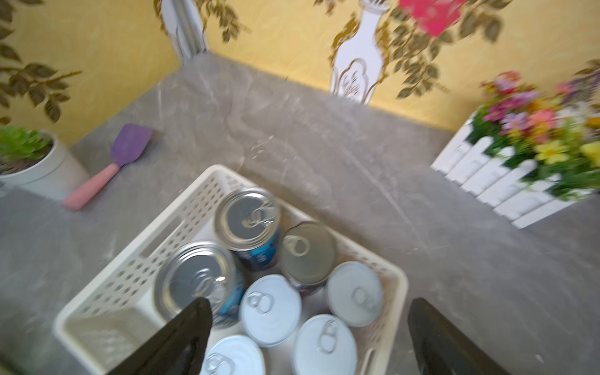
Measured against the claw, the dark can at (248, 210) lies left.
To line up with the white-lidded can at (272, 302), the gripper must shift left.
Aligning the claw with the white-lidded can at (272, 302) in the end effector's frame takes 43 millimeters left and 151 millimeters down.
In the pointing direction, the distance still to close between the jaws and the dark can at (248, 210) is 173 millimeters.
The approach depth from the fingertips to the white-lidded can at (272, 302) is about 116 millimeters.
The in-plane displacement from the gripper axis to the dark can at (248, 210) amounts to 76 millimeters left and 59 millimeters down.
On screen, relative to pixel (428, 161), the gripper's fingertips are lower.
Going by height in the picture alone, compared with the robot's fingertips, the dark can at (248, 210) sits higher.
